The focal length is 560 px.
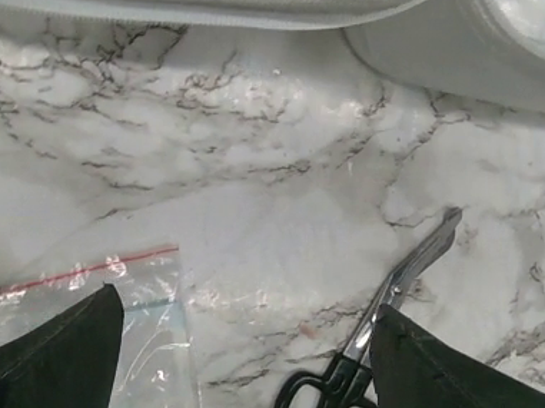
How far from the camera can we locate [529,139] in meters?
0.32

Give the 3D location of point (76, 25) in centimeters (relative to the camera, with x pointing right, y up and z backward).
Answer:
(-7.6, 6.9, -21.9)

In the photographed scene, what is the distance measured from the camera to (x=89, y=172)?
0.23 metres

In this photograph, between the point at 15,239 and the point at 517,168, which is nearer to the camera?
the point at 15,239

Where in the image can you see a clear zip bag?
[128,382]

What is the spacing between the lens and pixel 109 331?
139 mm

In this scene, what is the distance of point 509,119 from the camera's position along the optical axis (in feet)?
1.03

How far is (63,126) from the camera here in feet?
0.72

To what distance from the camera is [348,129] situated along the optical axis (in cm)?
27.3

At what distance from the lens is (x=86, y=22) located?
0.724 feet

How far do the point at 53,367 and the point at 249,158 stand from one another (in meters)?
0.16

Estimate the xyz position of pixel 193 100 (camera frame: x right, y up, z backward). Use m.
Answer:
(-0.033, 0.043, -0.241)

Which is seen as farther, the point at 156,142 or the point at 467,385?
the point at 156,142

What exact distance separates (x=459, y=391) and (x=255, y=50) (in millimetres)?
195

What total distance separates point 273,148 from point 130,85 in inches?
2.70

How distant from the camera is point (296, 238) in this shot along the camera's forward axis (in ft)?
0.88

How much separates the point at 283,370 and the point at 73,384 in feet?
0.56
